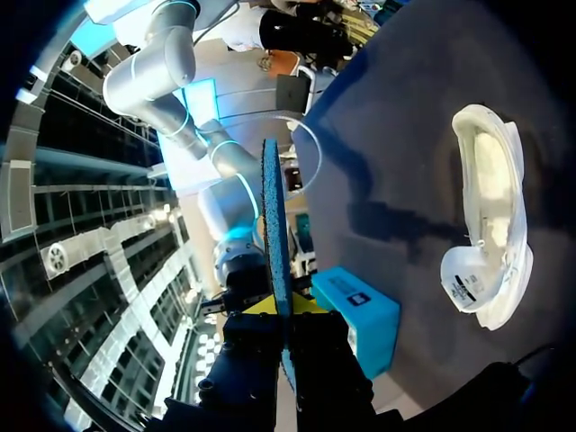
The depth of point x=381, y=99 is 31.1cm.
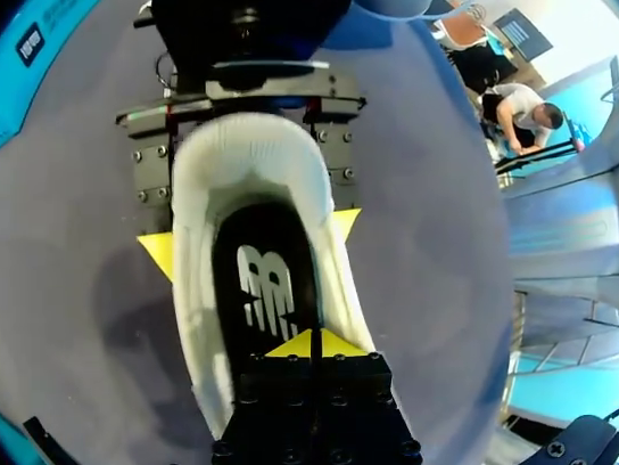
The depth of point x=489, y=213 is 24.5cm.
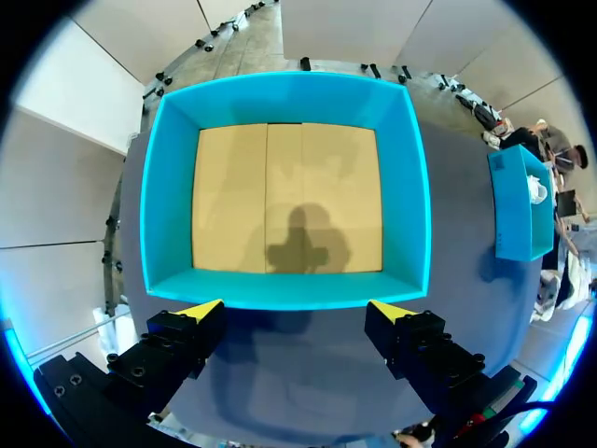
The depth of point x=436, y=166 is 34.6cm.
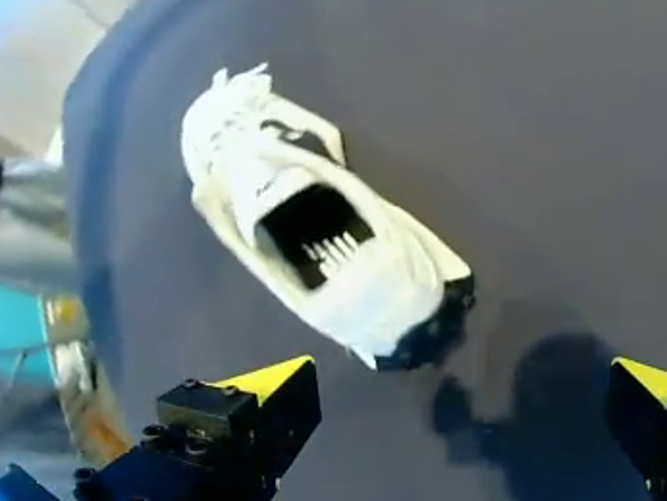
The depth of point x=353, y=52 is 34.2cm.
